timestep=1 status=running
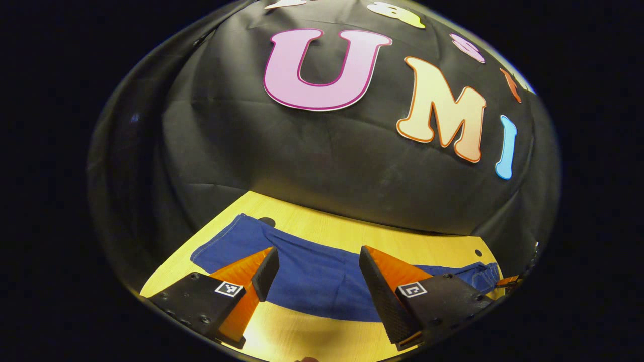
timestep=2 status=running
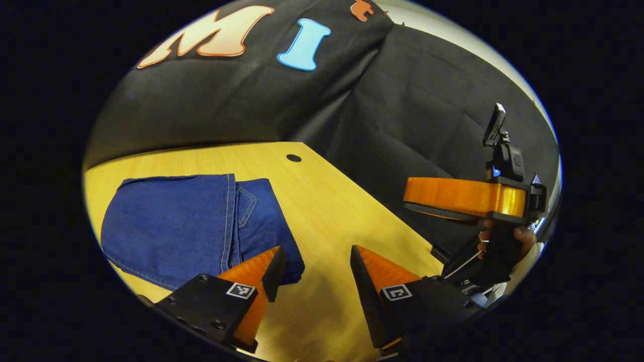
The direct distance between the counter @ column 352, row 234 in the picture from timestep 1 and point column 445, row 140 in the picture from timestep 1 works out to 15.2 inches.
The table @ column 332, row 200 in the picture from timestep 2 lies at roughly 14.7 inches from the camera.
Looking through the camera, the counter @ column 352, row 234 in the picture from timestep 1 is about 17.2 inches away.
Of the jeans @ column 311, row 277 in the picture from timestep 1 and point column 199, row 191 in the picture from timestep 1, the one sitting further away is point column 199, row 191 in the picture from timestep 1.
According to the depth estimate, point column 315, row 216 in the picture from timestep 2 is 12.4 inches from the camera.
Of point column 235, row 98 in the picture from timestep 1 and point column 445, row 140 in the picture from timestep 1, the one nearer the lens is point column 445, row 140 in the picture from timestep 1.
